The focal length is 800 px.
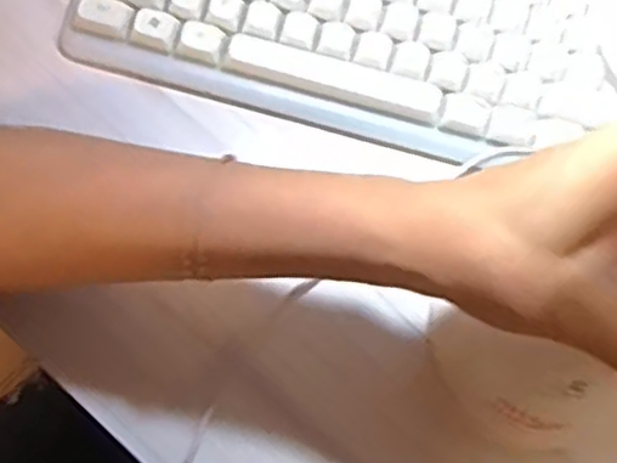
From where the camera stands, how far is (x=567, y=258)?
0.249 m

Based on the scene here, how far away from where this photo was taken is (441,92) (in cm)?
39.5

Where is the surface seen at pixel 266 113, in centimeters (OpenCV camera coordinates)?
(-2.3, -5.9, 40.1)

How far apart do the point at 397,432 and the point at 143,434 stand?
4.68 inches

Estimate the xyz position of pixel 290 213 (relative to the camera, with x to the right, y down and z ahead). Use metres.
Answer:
(-0.007, -0.006, 0.269)

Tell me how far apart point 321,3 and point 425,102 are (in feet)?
0.233

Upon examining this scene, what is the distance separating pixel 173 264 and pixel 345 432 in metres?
0.142

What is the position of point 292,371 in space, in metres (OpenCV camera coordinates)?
(-0.009, 0.065, 0.372)

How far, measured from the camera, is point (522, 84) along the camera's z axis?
40.3 cm

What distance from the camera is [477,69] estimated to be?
401mm

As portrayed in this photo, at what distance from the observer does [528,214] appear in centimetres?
25.3

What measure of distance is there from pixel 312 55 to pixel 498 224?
0.548 feet

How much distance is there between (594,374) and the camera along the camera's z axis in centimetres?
37.1

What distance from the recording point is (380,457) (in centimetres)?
38.1

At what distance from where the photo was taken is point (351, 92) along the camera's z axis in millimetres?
392

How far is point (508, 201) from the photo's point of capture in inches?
10.10
